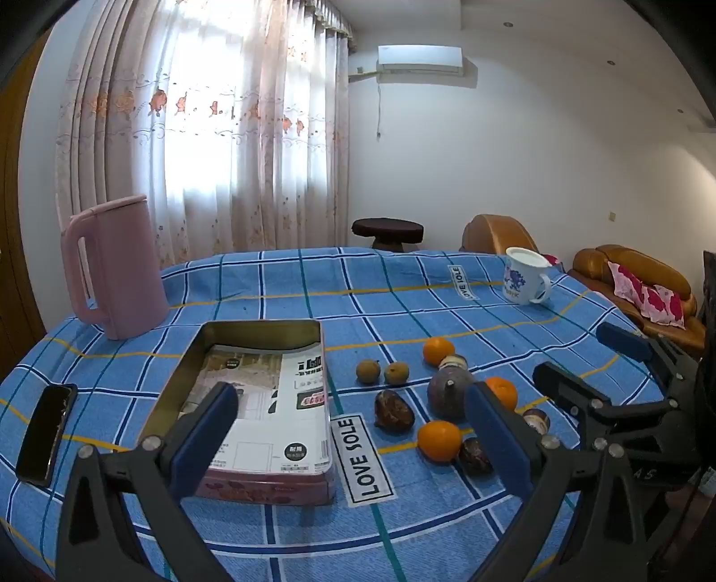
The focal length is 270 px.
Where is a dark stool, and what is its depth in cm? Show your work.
Pixel: (387, 231)
Edge pixels: (351, 228), (422, 240)
Apparent size = √((422 - 351)² + (240 - 228)²) = 72 px
True size ≈ 59.4 cm
Depth = focal length × true size / apparent size = 270 × 59.4 / 72 = 222.8 cm
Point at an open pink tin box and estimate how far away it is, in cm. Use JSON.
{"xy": [264, 403], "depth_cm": 25.3}
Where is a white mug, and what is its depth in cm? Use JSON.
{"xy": [526, 276], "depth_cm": 45.4}
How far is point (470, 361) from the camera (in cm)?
32.1
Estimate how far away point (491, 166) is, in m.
2.07
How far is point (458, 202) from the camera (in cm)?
232.4
